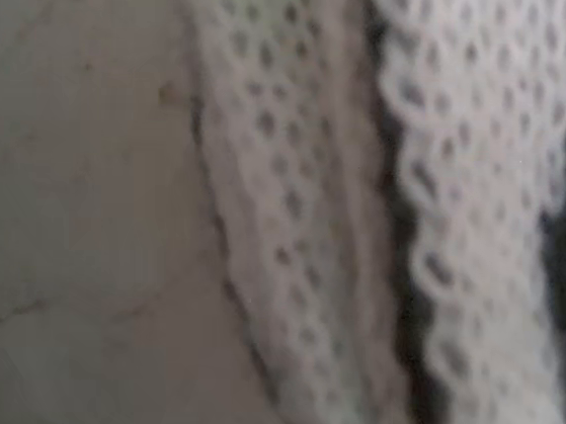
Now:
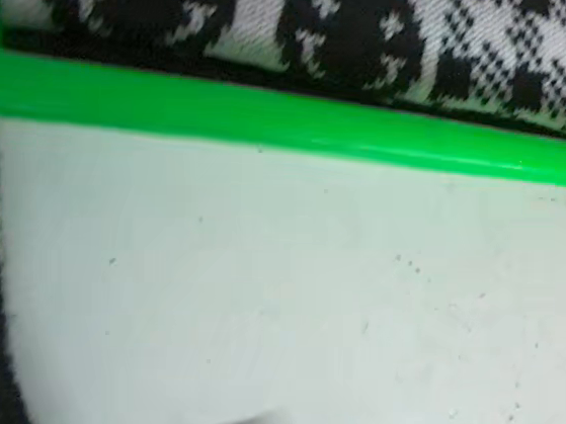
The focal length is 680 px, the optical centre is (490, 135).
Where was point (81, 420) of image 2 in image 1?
out of view
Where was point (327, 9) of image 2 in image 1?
out of view
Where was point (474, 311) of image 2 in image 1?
out of view
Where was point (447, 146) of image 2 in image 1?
out of view
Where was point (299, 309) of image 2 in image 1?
out of view
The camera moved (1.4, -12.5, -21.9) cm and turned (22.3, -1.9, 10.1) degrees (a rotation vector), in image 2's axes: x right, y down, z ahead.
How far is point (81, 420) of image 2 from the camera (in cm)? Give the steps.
In image 1: out of view, so can't triangulate
Depth: about 25.7 cm
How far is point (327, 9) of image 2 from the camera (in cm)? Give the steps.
In image 1: out of view, so can't triangulate
Depth: about 27.6 cm
